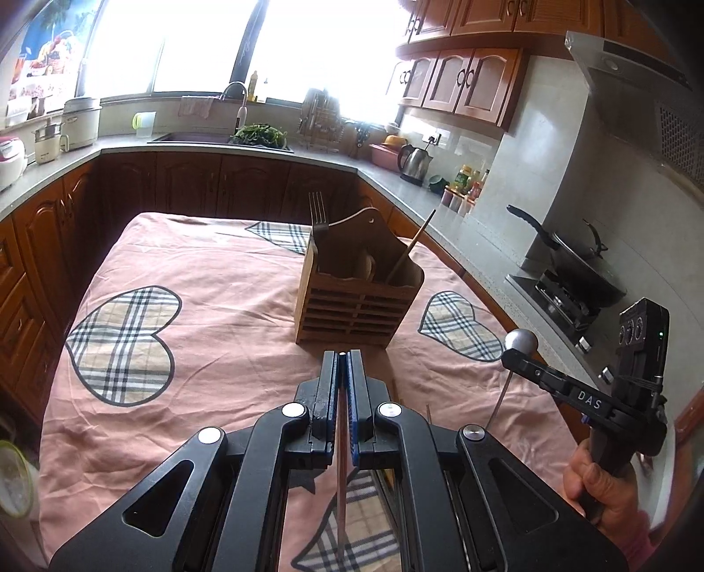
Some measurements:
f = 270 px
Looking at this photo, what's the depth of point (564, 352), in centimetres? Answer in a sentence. Looking through the camera, point (564, 352) is about 43 centimetres away.
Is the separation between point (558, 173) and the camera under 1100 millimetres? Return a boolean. True
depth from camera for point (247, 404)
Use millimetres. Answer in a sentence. The depth of point (247, 404) is 264 millimetres.
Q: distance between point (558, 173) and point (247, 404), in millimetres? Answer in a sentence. A string stretched from point (558, 173) to point (247, 404) would measure 1051 millimetres.
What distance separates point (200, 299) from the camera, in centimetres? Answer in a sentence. Point (200, 299) is at a depth of 37 centimetres.
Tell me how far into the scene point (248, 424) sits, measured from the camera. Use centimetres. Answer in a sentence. Point (248, 424) sits 24 centimetres from the camera.
